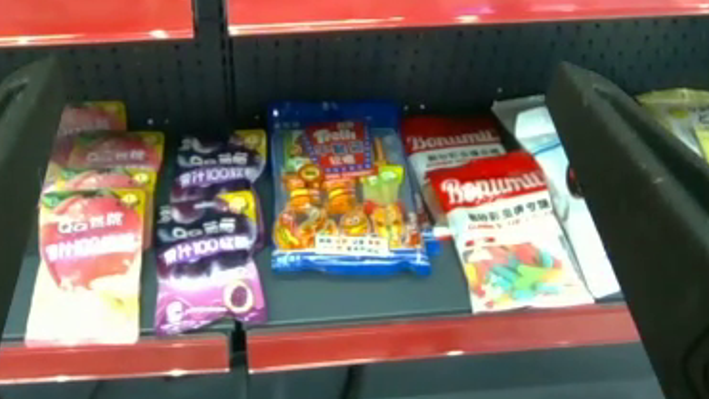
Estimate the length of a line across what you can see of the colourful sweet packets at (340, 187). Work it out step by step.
Physical span: about 15.4 cm
Endpoints: (274, 187), (411, 187)
Span in the image = 411 - 274 = 137 px
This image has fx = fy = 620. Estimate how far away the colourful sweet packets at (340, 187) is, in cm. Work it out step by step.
Distance = focal length * physical span / span in the image = 620 * 15.4 / 137 = 69.7 cm
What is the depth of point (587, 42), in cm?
77.0
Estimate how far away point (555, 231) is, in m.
0.647
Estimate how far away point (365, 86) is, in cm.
78.5
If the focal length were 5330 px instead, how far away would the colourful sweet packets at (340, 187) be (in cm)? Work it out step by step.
Distance = focal length * physical span / span in the image = 5330 * 15.4 / 137 = 599.1 cm
